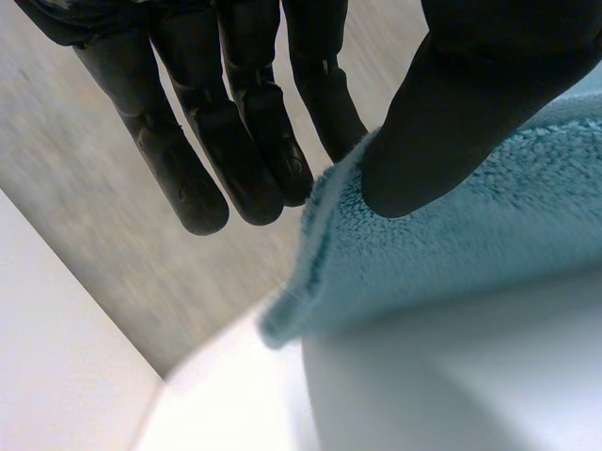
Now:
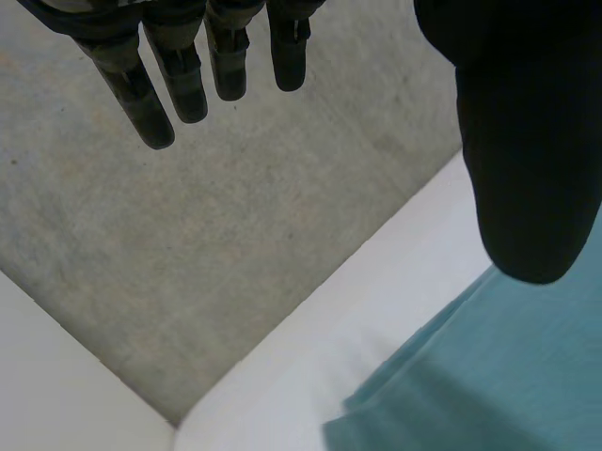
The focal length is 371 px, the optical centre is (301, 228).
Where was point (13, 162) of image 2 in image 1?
[24, 73]
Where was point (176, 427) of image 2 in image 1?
[163, 379]
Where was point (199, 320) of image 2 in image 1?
[201, 269]
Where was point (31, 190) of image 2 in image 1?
[40, 106]
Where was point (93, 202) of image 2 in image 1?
[103, 127]
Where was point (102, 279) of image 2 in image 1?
[103, 211]
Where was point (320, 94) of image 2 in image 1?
[358, 41]
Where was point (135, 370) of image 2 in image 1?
[128, 313]
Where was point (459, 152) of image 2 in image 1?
hidden
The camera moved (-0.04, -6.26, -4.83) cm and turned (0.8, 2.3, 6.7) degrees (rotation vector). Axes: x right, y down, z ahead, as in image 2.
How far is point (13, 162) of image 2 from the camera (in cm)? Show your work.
In image 1: (24, 73)
Lens distortion: small
Without the rotation = (24, 73) rotated by (-0.8, -2.3, -6.7) degrees = (-15, 109)
Parallax in y = 109 - 162 = -53 px
Pixels from centre = 109 - 228 = -119 px
Depth = (focal length · move down - pixels from centre · move ahead) / parallax = (371 · (-6.26) - (-119) · (-4.83)) / (-53) = (-2322.46 - 574.77) / (-53) = -2897.23 / (-53) = 54.7 cm
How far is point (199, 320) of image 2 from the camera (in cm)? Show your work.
In image 1: (201, 269)
Lens distortion: small
Without the rotation = (201, 269) rotated by (-0.8, -2.3, -6.7) degrees = (191, 287)
Parallax in y = 287 - 320 = -33 px
Pixels from centre = 287 - 228 = 59 px
Depth = (focal length · move down - pixels from centre · move ahead) / parallax = (371 · (-6.26) - 59 · (-4.83)) / (-33) = (-2322.46 - (-284.97)) / (-33) = -2037.49 / (-33) = 61.7 cm
